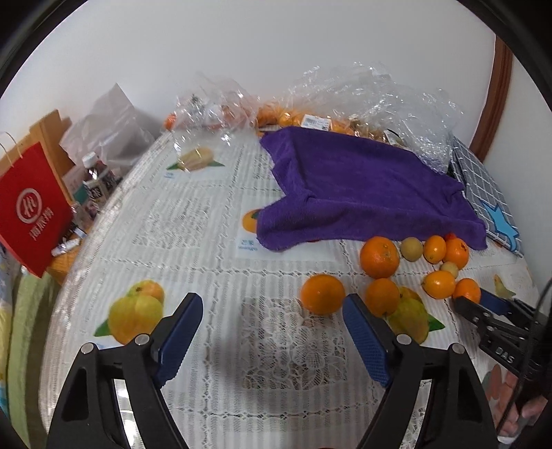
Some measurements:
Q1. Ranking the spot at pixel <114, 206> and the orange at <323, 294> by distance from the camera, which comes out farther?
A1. the spot at pixel <114, 206>

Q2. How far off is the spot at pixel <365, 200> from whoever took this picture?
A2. 26.0 centimetres

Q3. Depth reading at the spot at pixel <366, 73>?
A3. 35.9 centimetres

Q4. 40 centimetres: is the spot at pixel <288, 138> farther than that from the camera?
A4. no

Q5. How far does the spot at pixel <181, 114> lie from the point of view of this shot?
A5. 28.4 centimetres

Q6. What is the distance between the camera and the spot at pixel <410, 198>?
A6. 28.2 centimetres

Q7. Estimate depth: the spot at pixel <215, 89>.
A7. 31.9 centimetres

